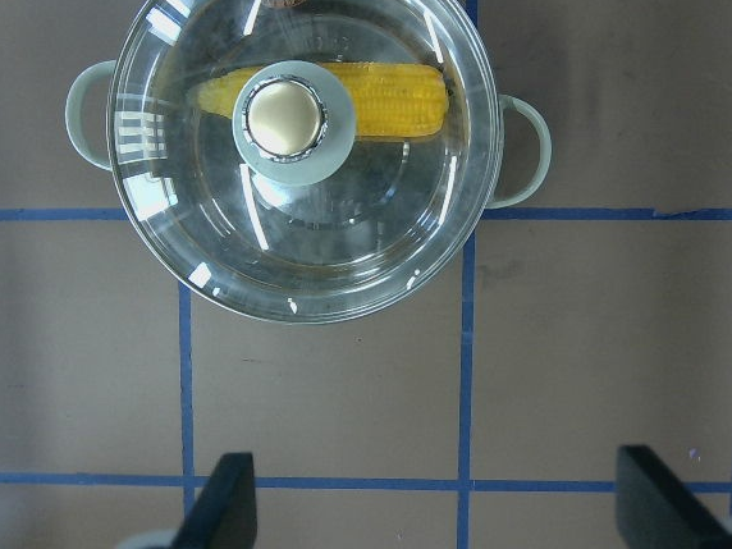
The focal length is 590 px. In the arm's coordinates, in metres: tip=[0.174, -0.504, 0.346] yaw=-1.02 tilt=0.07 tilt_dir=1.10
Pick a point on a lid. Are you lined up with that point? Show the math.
Lid: pixel (305, 126)
Spot straight below the gripper: (416, 294)
Offset right in the picture ≈ -0.057 m
Offset up in the picture ≈ 0.114 m
Picture right, in the arm's axes = (cos(yaw), sin(yaw)) = (cos(-1.02), sin(-1.02)) = (0.523, -0.852)
Picture up, in the arm's axes = (-sin(yaw), cos(yaw)) = (0.852, 0.523)
Move = offset right × picture right + offset up × picture up = -0.057 × (0.523, -0.852) + 0.114 × (0.852, 0.523) = (0.067, 0.108) m
New position = tip + move = (0.174, -0.504) + (0.067, 0.108) = (0.241, -0.396) m
Distance to move = √(0.067² + 0.108²) = 0.127 m
Lined up (within 0.02 m)? 0.127 ≥ 0.02, so no
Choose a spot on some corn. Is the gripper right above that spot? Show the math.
Corn: pixel (399, 97)
Spot straight below the gripper: (416, 294)
Offset right in the picture ≈ -0.010 m
Offset up in the picture ≈ 0.146 m
Picture right, in the arm's axes = (cos(yaw), sin(yaw)) = (cos(-1.02), sin(-1.02)) = (0.523, -0.852)
Picture up, in the arm's axes = (-sin(yaw), cos(yaw)) = (0.852, 0.523)
Move = offset right × picture right + offset up × picture up = -0.010 × (0.523, -0.852) + 0.146 × (0.852, 0.523) = (0.119, 0.085) m
New position = tip + move = (0.174, -0.504) + (0.119, 0.085) = (0.293, -0.419) m
Distance to move = √(0.119² + 0.085²) = 0.146 m
Lined up (within 0.02 m)? 0.146 ≥ 0.02, so no
